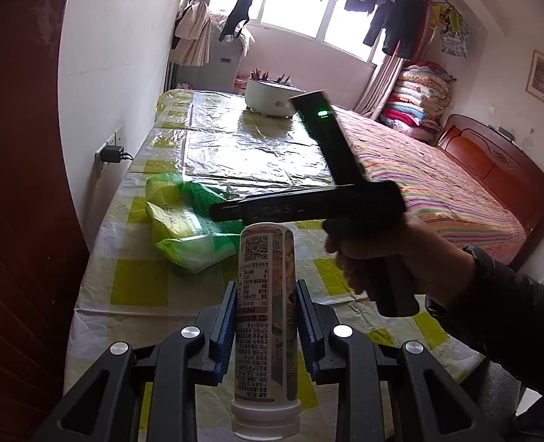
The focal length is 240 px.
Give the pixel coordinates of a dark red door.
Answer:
(5, 196)

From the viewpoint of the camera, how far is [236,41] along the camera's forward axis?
159.8 cm

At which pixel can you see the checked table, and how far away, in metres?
[129,293], 0.187 metres

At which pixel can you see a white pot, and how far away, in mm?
(270, 98), 723 mm

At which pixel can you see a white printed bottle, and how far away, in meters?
(266, 312), 0.093 meters

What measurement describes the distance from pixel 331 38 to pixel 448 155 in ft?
6.362

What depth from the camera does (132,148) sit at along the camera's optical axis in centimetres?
93.4

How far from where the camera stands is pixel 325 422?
142 millimetres

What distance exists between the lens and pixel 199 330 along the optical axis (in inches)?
2.93

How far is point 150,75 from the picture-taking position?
3.104 ft

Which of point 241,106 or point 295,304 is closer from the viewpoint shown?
point 295,304

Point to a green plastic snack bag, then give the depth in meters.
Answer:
(184, 227), 0.231 meters

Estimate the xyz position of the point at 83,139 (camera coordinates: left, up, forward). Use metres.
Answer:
(0.472, 0.208, 0.439)

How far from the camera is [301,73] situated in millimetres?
2444

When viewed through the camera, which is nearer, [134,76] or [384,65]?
[134,76]

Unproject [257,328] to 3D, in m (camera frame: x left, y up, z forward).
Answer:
(0.006, -0.044, 0.091)

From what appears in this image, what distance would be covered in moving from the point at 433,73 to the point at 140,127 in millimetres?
3006

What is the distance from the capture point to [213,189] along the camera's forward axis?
0.308 meters

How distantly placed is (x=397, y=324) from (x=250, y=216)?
221mm

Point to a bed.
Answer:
(441, 188)

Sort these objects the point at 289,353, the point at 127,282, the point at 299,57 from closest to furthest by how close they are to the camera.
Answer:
the point at 289,353, the point at 127,282, the point at 299,57

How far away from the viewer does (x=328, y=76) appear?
2521 millimetres

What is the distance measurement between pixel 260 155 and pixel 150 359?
47.6 cm
